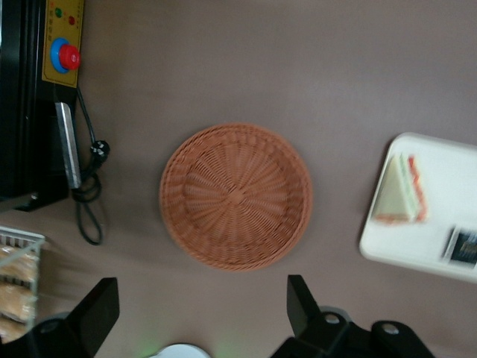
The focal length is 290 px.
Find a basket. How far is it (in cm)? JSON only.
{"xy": [235, 197], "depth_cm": 60.4}
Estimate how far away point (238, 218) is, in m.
0.613
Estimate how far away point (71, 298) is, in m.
0.680
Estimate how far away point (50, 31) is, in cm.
47.8
